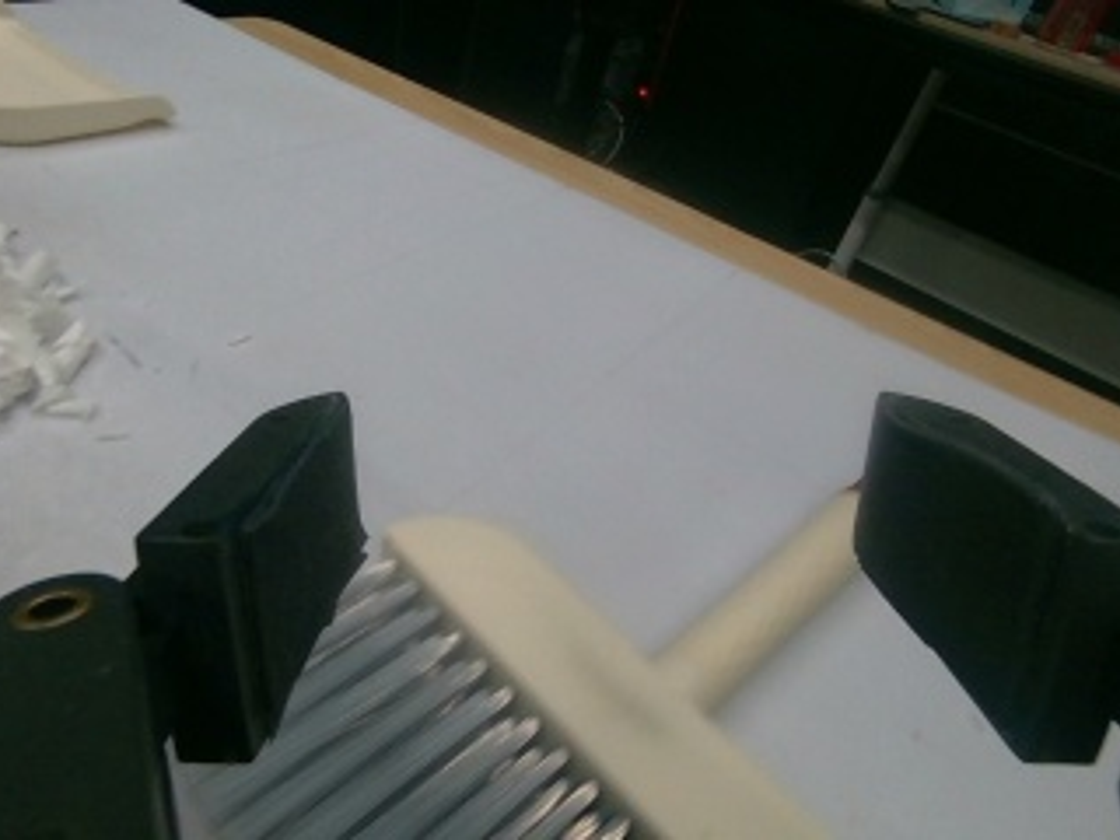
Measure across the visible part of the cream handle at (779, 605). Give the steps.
Physical span: about 2.1 cm
Endpoints: (751, 576), (797, 624)
Span in the image = sqrt((797 - 751)^2 + (624 - 576)^2) = 66 px
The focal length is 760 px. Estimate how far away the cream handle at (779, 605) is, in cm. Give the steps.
Depth = focal length * physical span / span in the image = 760 * 2.1 / 66 = 24.2 cm
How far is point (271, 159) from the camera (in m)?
0.420
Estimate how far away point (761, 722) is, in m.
0.216
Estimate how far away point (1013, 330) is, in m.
1.557
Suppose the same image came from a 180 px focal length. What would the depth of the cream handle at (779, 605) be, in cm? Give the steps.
Depth = focal length * physical span / span in the image = 180 * 2.1 / 66 = 5.7 cm
